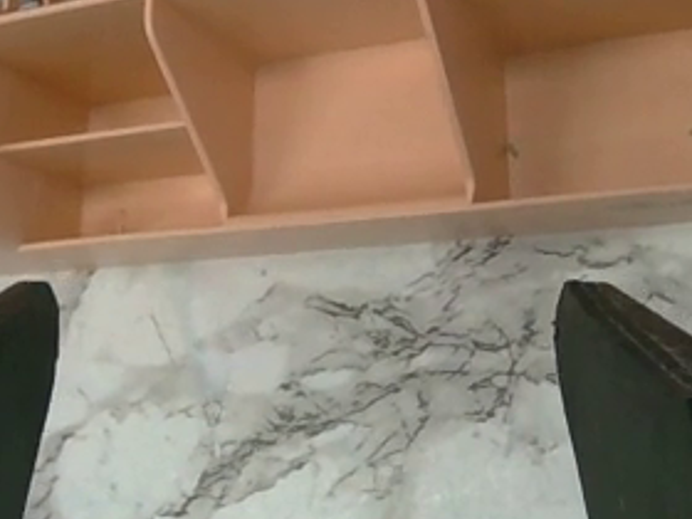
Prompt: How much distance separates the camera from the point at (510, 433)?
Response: 0.30 m

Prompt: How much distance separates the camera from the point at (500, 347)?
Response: 0.31 m

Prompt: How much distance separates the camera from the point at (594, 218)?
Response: 0.29 m

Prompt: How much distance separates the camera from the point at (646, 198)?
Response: 0.26 m

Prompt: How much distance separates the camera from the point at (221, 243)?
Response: 0.32 m

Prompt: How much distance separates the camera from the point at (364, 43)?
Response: 0.31 m

